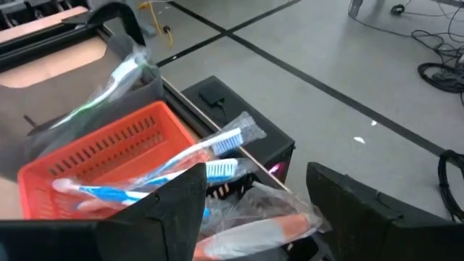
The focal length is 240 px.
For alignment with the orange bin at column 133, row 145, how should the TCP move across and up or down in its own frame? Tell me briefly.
It's 5.1in to the left and 2.2in down.

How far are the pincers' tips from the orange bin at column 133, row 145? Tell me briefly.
8.3in from the fingertips.

